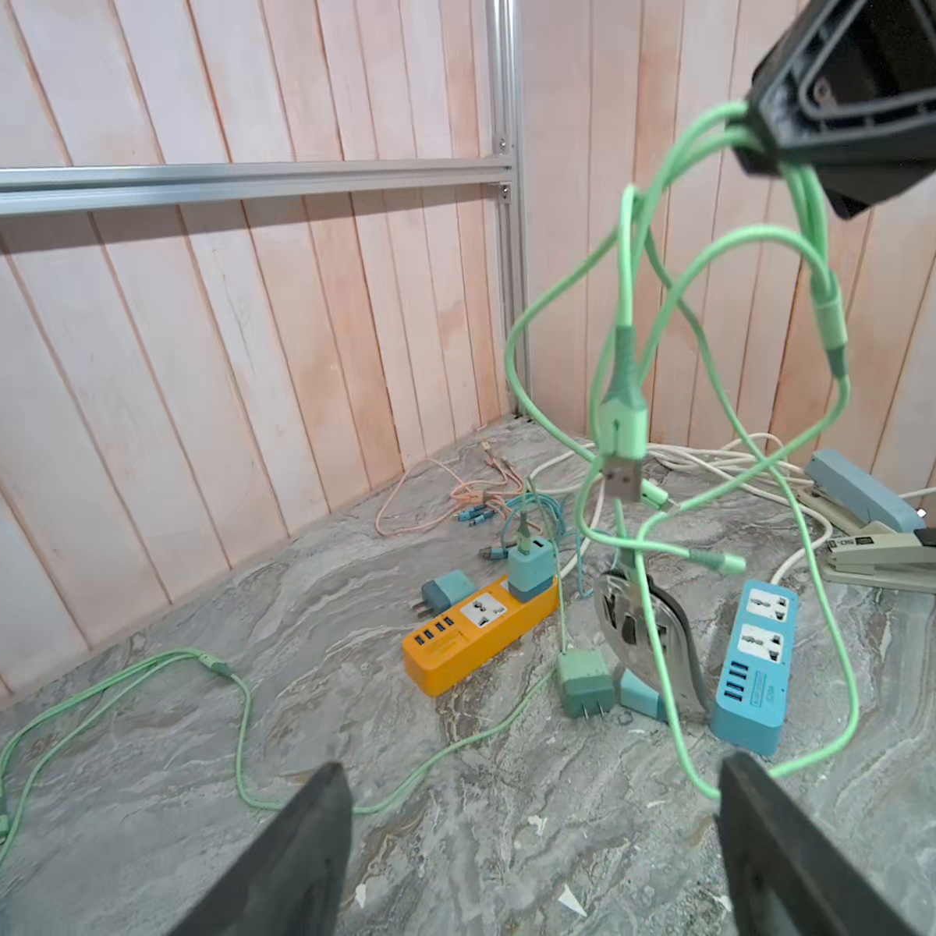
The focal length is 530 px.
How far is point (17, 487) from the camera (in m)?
0.46
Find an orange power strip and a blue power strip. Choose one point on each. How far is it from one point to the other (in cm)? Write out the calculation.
Orange power strip: at (473, 632), depth ≈ 46.2 cm
Blue power strip: at (749, 713), depth ≈ 38.4 cm
Gap in the image plane ≈ 21.3 cm
Depth gap = 46.2 - 38.4 = 7.8 cm
Total distance = √(gap in the image plane² + depth gap²) = √(21.3² + 7.8²) = 22.7 cm
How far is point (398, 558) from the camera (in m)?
0.60
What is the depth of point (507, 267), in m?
0.88
